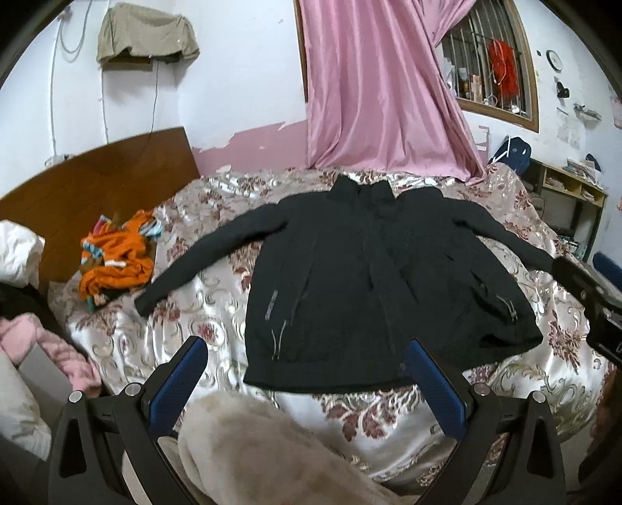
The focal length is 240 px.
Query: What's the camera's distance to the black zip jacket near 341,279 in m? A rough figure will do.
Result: About 0.45 m.
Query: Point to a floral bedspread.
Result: 163,329
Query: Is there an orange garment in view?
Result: Yes.
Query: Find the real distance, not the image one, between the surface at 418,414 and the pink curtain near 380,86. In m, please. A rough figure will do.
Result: About 1.53 m.
